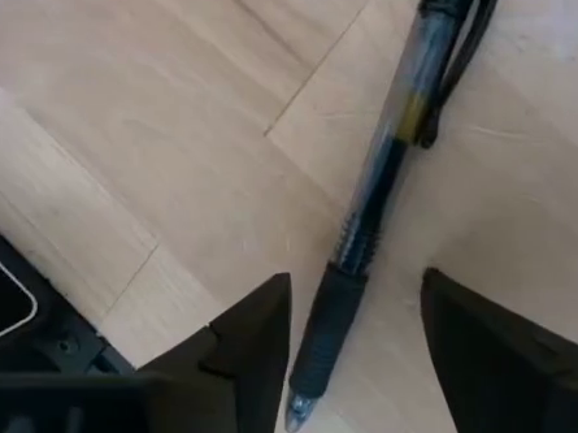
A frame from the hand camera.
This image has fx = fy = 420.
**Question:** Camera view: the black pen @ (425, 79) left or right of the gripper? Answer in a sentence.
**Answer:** The side of the gripper that the black pen @ (425, 79) is on is the right.

